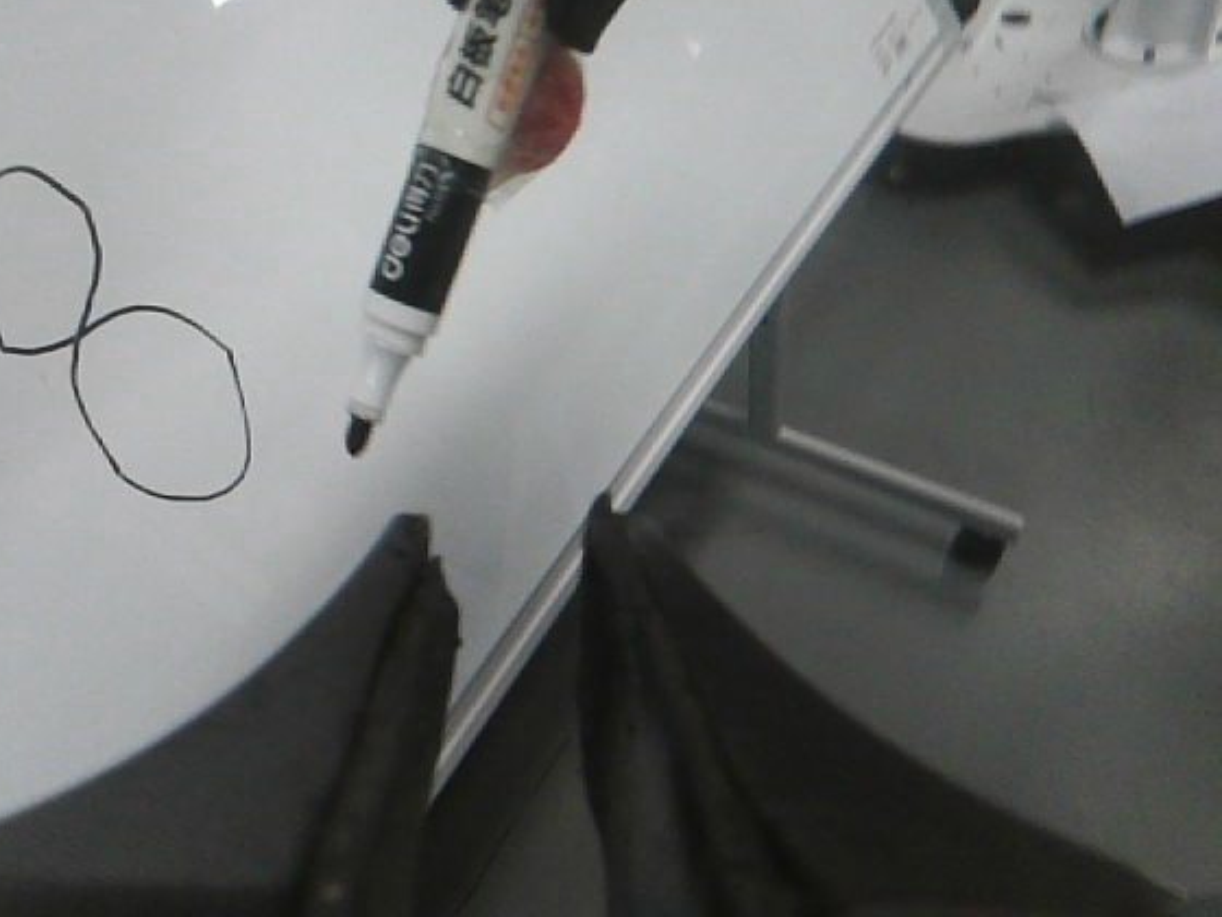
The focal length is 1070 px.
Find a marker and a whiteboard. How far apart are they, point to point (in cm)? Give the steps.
Marker: pixel (492, 55), depth ≈ 17.4 cm
Whiteboard: pixel (31, 612), depth ≈ 36.5 cm
Difference across the image ≈ 21.2 cm
Depth difference = 36.5 − 17.4 = 19.1 cm
Straight-line distance = √(difference across the image² + depth difference²) = √(21.2² + 19.1²) = 28.5 cm
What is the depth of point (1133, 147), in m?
1.591
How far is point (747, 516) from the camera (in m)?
1.345
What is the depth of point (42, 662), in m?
0.366
